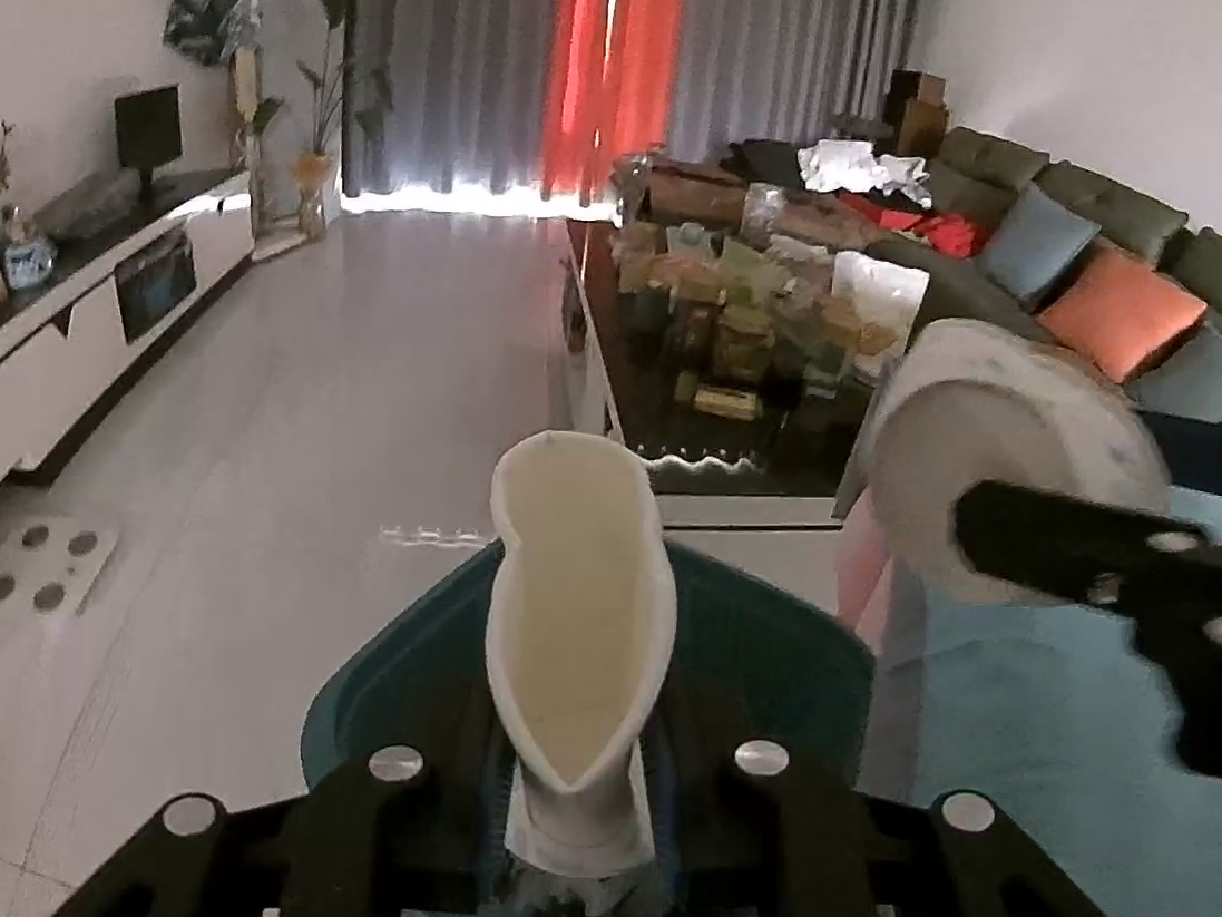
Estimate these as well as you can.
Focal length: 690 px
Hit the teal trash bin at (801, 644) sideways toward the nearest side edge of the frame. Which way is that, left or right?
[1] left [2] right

[2]

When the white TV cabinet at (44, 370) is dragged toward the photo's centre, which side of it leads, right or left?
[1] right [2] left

[1]

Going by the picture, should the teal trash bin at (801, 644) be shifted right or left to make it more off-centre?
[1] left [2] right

[2]

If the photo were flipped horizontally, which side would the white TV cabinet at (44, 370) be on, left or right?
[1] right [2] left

[1]

